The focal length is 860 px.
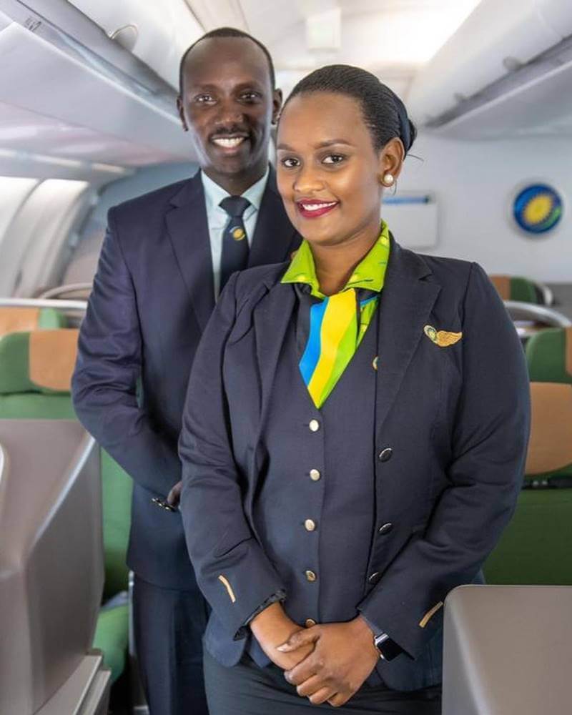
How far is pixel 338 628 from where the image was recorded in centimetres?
137

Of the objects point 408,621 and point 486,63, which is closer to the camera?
point 408,621

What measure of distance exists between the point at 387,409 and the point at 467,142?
8.44m

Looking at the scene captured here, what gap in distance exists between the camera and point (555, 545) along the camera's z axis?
249cm

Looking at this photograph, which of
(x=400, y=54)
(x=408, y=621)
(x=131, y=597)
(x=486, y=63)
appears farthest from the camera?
(x=400, y=54)

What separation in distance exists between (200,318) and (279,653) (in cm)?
75

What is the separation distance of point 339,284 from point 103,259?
2.03ft

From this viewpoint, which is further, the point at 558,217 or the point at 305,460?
the point at 558,217

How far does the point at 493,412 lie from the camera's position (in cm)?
137

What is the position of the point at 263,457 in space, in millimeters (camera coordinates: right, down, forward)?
(-37, 165, 1417)

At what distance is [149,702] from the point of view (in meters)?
2.06

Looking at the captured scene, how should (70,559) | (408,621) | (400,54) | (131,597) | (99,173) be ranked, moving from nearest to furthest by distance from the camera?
(408,621) < (70,559) < (131,597) < (99,173) < (400,54)

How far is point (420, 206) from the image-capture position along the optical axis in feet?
30.3

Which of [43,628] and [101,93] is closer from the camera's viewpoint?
[43,628]

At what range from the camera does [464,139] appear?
9180 millimetres

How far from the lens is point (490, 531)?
1394mm

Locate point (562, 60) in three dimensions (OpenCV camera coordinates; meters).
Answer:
(1.44, -1.55, 4.47)

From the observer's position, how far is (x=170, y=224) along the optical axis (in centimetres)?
188

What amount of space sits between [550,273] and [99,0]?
7626 mm

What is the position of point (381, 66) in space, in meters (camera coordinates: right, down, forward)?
(0.90, -2.76, 8.12)

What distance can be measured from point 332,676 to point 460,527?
31 centimetres

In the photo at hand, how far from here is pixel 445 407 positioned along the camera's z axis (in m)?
1.37

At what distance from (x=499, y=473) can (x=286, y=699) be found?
0.52 m
